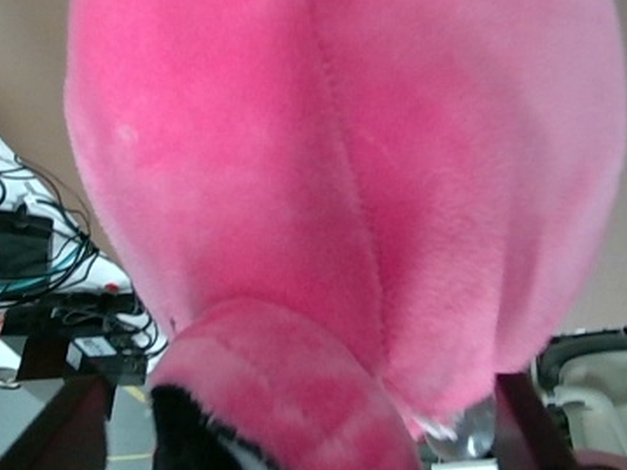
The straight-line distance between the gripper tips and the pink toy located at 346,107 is 7.0 cm.
